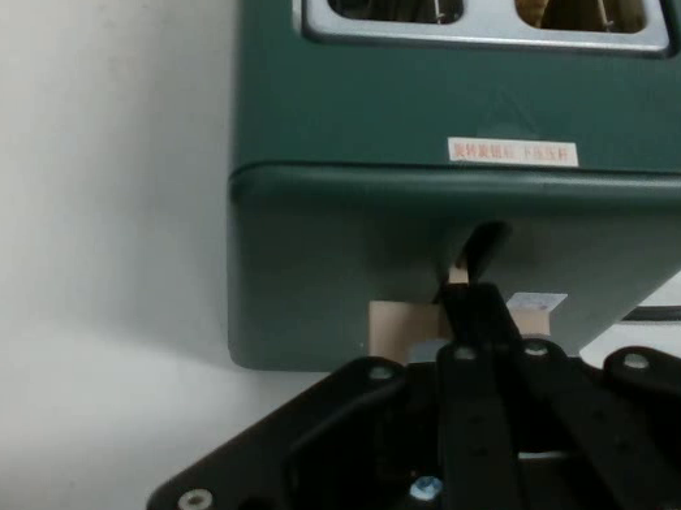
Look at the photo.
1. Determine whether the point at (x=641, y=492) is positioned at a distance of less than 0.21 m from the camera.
yes
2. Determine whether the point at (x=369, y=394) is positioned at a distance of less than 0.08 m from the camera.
no
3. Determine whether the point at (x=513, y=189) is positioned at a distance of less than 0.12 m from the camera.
no
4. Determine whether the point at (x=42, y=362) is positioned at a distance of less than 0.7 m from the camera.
yes
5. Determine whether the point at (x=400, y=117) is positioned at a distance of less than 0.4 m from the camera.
yes
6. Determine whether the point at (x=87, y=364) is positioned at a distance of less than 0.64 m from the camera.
yes
